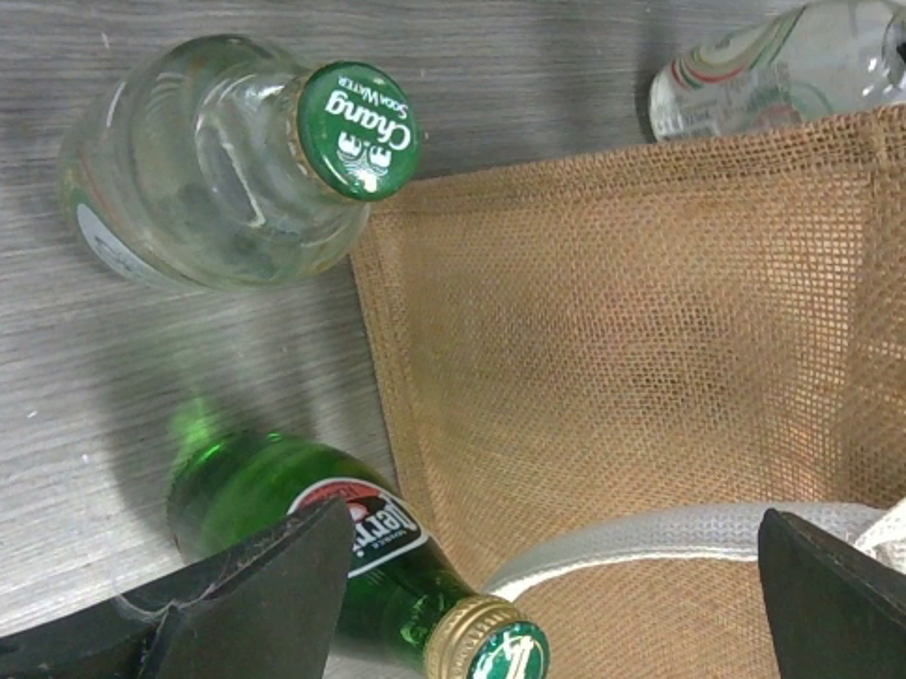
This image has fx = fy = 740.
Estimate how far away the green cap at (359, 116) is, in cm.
14.3
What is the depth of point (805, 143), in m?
0.168
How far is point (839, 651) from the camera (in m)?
0.107
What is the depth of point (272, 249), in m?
0.176
